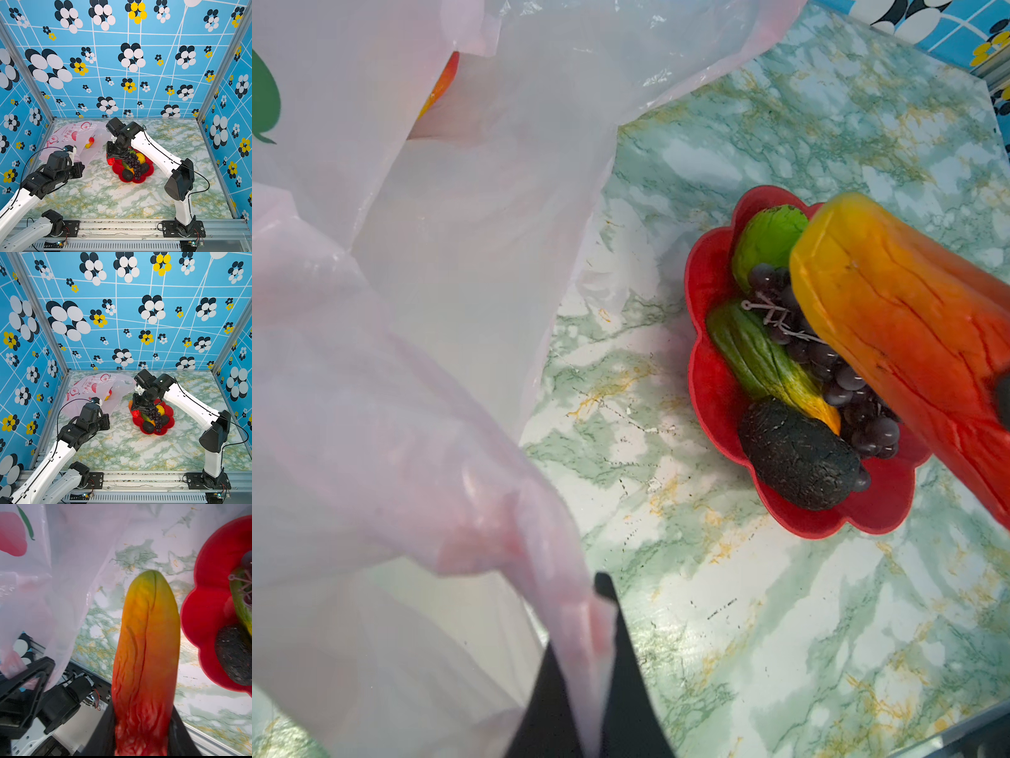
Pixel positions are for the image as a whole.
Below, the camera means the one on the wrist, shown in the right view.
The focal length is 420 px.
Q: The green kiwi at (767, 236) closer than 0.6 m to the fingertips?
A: yes
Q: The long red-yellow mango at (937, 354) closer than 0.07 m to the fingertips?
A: no
